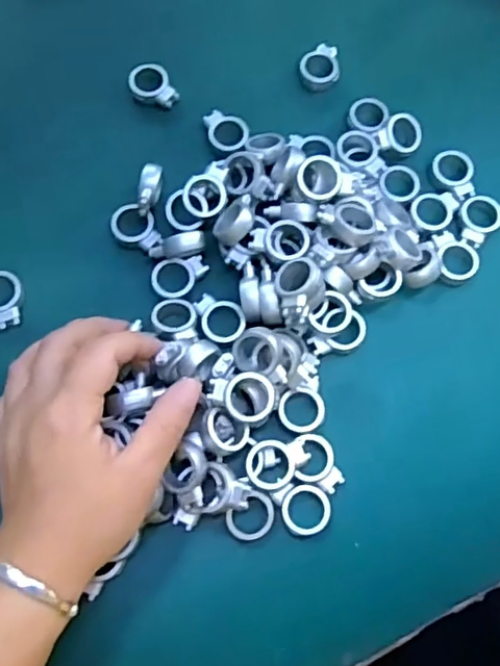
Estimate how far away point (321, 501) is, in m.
0.328
